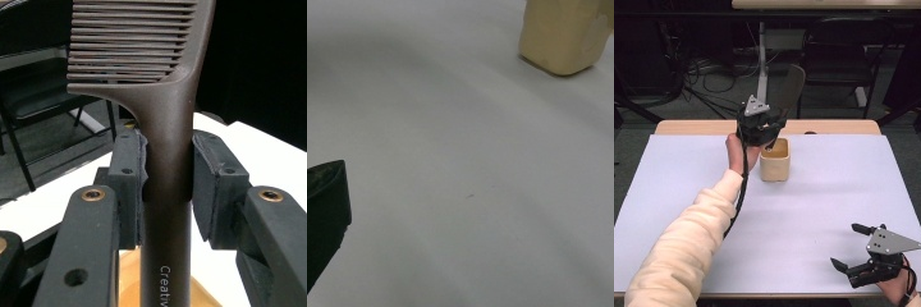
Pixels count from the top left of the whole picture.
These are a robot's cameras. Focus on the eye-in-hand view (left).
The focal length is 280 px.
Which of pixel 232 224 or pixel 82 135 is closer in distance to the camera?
pixel 232 224

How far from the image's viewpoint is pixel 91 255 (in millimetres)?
54

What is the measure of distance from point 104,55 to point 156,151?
0.04 metres

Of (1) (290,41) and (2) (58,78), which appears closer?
(1) (290,41)

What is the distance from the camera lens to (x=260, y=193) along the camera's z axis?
75 mm

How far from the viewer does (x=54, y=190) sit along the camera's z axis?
0.39 meters

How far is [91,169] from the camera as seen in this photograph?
0.43m

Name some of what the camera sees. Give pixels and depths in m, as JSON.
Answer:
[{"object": "dark brown comb", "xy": [167, 116], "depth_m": 0.097}]

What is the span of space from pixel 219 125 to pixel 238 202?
0.46 meters

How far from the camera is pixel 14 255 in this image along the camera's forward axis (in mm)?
57

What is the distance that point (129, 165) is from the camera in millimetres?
82

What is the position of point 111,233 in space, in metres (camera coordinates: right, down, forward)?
(-0.009, 0.017, 0.060)

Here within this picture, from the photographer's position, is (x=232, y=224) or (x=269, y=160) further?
(x=269, y=160)

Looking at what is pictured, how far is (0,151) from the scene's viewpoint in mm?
1348

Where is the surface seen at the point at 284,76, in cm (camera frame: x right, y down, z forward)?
(46.3, -27.4, 98.8)

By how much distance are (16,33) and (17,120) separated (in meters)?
0.28

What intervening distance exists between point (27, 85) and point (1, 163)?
49.2 cm

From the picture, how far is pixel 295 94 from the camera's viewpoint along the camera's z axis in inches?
38.51
